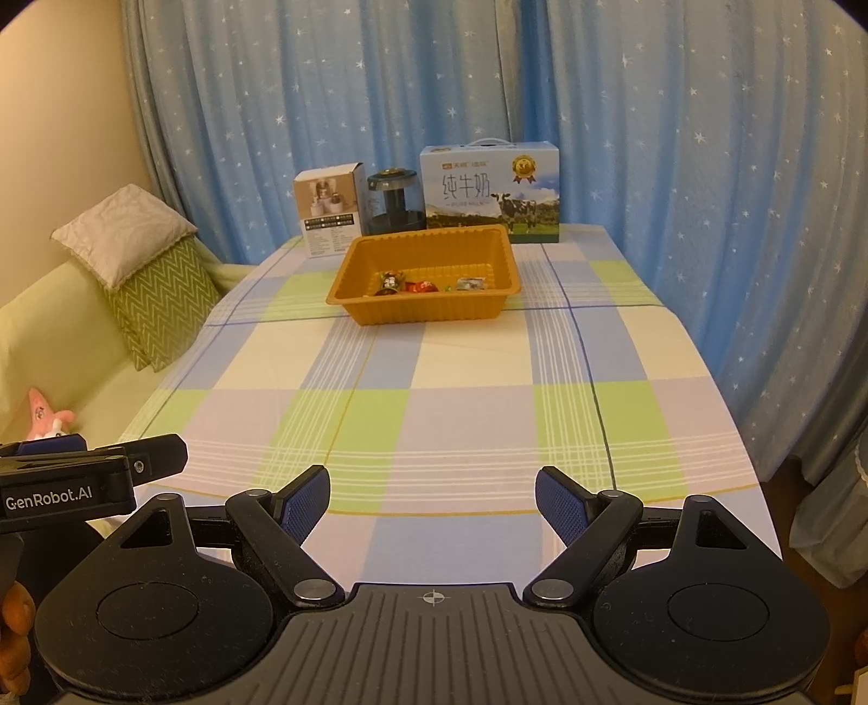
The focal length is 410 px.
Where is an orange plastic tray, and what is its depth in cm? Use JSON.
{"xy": [441, 255], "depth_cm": 70.3}
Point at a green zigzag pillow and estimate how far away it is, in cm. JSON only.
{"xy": [161, 307], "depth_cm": 115.4}
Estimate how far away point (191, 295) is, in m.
1.247
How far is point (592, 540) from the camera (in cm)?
7.0
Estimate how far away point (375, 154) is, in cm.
101.5
